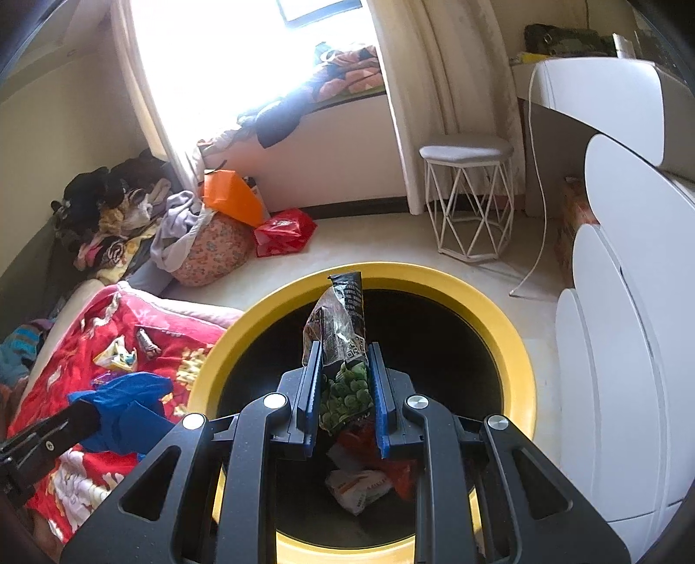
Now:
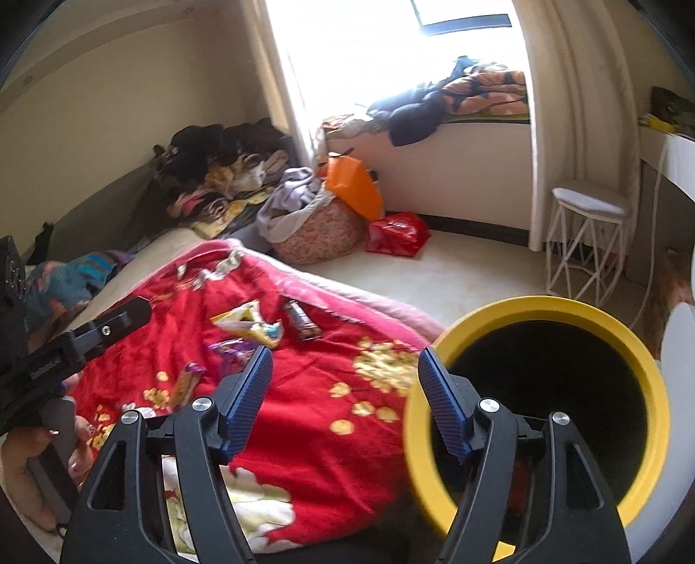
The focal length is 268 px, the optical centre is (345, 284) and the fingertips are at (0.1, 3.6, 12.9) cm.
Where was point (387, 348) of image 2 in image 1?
[200, 353]
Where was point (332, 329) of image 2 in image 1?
[167, 346]
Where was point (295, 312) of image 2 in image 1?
[142, 338]
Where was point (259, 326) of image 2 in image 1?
[120, 357]
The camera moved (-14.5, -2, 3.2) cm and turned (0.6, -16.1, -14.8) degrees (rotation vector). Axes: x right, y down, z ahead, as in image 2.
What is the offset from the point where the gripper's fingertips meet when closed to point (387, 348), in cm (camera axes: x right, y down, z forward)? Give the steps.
Same point in image 1: (200, 353)
Lens distortion: too large to triangulate
Estimated depth ≈ 27.2 cm
Right of the camera ≈ 4.4 cm
Down from the camera ≈ 6.7 cm
From the fingertips = (right, down, depth) - fingertips = (4.4, 6.7, 27.2) - (0.1, 3.6, 12.9) = (4.3, 3.1, 14.3) cm
Would the fingertips close on that exact spot? no
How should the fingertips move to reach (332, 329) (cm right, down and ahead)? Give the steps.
Same point in image 1: (167, 346)
Lens distortion: too large to triangulate
Estimated depth ≈ 31.4 cm
Right of the camera = (x - centre x) · depth / focal length = (332 - 345) · 31.4 / 268 = -1.5 cm
Down from the camera = (y - centre y) · depth / focal length = (329 - 284) · 31.4 / 268 = 5.3 cm
From the fingertips = (right, down, depth) - fingertips = (-1.5, 5.3, 31.4) - (0.1, 3.6, 12.9) = (-1.6, 1.7, 18.5) cm
Would the fingertips close on that exact spot? no
